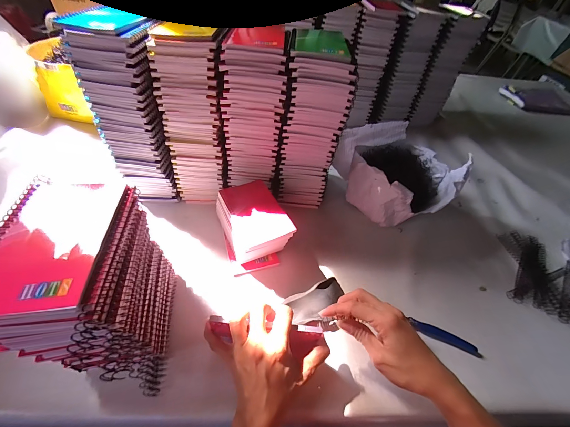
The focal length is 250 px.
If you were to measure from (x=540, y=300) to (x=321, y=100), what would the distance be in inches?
18.93

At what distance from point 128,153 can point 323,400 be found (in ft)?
1.564

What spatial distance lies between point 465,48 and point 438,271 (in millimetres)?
612

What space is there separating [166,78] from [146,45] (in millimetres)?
42

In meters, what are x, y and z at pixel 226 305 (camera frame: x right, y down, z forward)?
(-0.088, 0.139, 0.385)

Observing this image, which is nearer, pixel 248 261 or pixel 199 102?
pixel 199 102

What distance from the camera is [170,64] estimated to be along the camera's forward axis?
1.152 ft

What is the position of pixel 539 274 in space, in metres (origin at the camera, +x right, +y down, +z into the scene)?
(0.444, 0.107, 0.444)

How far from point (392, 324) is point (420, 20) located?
0.728m

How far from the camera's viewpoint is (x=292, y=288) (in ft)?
1.351

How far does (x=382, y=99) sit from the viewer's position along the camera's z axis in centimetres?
73.9

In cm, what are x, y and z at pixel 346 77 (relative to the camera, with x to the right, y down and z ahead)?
(8.3, -18.5, 34.6)

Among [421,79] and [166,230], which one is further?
[421,79]

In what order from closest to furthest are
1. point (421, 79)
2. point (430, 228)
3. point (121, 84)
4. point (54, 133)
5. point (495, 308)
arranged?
1. point (121, 84)
2. point (495, 308)
3. point (430, 228)
4. point (54, 133)
5. point (421, 79)

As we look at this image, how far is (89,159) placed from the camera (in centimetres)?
64.6

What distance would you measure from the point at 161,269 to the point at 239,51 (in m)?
0.309

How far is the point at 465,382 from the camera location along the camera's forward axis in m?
0.345

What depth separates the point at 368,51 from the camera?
0.643 meters

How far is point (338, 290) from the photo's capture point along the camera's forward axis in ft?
1.340

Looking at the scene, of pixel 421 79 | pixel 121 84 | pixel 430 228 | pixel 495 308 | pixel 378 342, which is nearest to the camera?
pixel 378 342

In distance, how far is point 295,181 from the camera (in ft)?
1.620

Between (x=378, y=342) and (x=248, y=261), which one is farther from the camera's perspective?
(x=248, y=261)

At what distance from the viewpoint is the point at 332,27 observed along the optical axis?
0.617 metres
